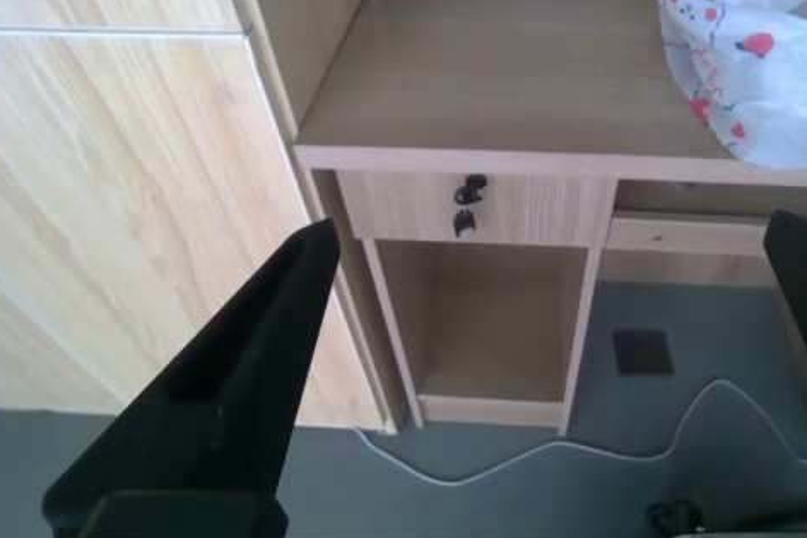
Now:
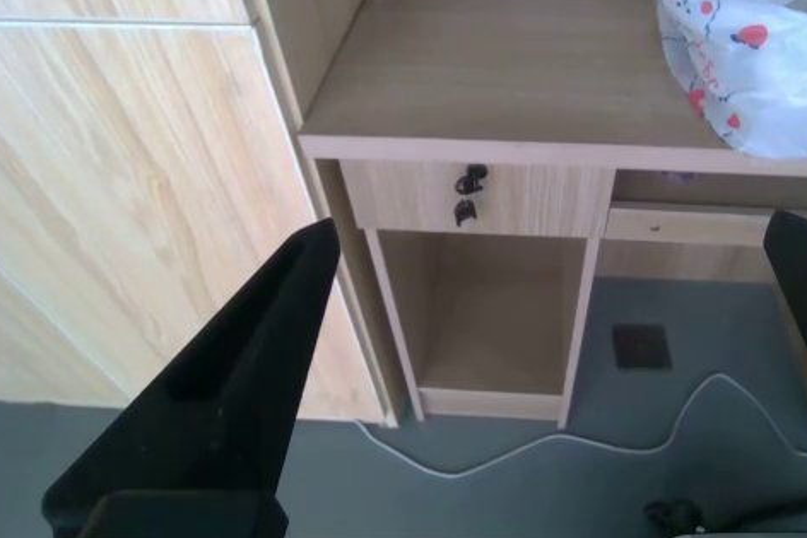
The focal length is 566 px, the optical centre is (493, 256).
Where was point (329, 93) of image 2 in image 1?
[324, 101]
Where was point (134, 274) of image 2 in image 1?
[128, 283]
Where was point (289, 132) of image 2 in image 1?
[284, 142]
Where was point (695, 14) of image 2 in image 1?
[698, 21]
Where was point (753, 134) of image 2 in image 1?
[758, 144]
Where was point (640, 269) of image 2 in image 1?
[641, 273]
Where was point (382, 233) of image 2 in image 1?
[379, 242]
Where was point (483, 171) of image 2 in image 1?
[482, 182]
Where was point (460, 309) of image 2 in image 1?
[460, 315]
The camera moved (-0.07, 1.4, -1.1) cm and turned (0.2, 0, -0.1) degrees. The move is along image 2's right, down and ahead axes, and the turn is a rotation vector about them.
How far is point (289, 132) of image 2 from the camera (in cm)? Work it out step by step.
Match in image 1: (284, 142)
Lens distortion: small
Without the rotation = (284, 142) rotated by (-0.2, 0, 0.1) degrees = (284, 144)
Shift in y = 144 - 132 = 12 px
Pixels from centre = 144 - 256 = -112 px
Depth = (focal length · move down - pixels from centre · move ahead) / shift = (566 · 1.4 - (-112) · (-1.1)) / 12 = (792.4 - 123.2) / 12 = 669.2 / 12 = 55.8 cm
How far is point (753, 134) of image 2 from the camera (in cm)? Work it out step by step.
Match in image 1: (758, 144)
Lens distortion: small
Without the rotation = (758, 144) rotated by (-0.2, 0, 0.1) degrees = (758, 147)
Shift in y = 147 - 134 = 13 px
Pixels from centre = 147 - 256 = -109 px
Depth = (focal length · move down - pixels from centre · move ahead) / shift = (566 · 1.4 - (-109) · (-1.1)) / 13 = (792.4 - 119.9) / 13 = 672.5 / 13 = 51.7 cm
